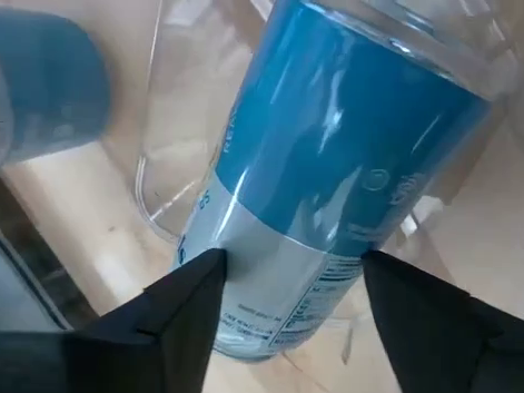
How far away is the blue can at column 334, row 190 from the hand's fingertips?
Approx. 3.3 centimetres
